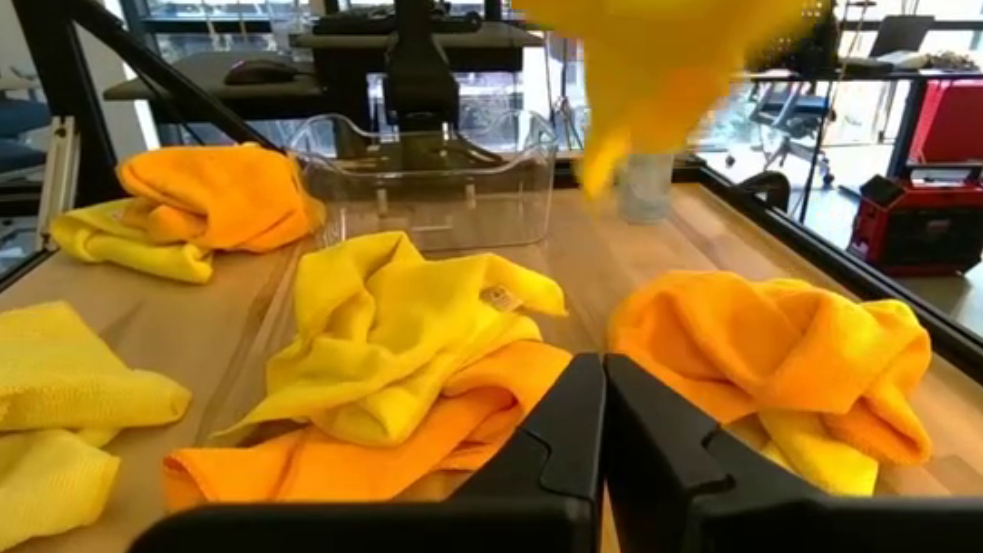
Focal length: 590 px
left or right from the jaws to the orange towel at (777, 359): Right
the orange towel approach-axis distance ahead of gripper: 20.0 centimeters
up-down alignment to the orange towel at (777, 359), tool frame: 10.4 centimeters down
